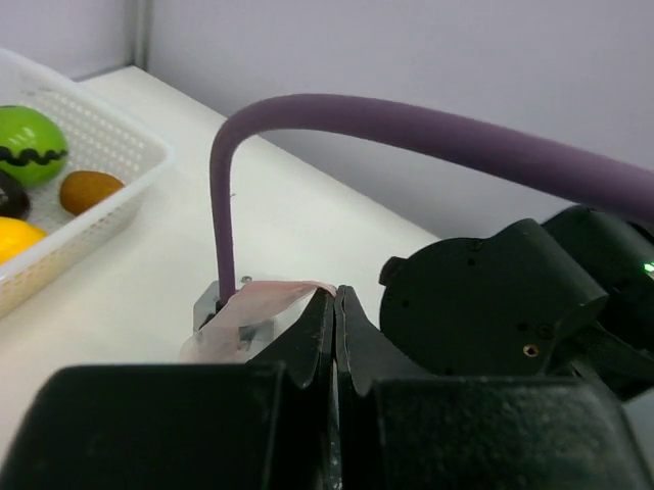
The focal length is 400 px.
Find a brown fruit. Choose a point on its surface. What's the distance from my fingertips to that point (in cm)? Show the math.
Where the fingertips would meet: pixel (334, 297), depth ≈ 14.9 cm
Brown fruit: pixel (85, 188), depth ≈ 41.7 cm
Forward = object depth − fingertip depth = 41.7 − 14.9 = 26.8 cm
Right of the fingertips ≈ -26.1 cm
Down from the fingertips ≈ -8.0 cm
Straight-line distance = √(forward² + right² + down²) = √(26.8² + (-26.1)² + (-8.0)²) = 38.3 cm
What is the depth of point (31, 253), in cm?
28.9
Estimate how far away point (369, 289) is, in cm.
54.1
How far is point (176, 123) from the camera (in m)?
0.64
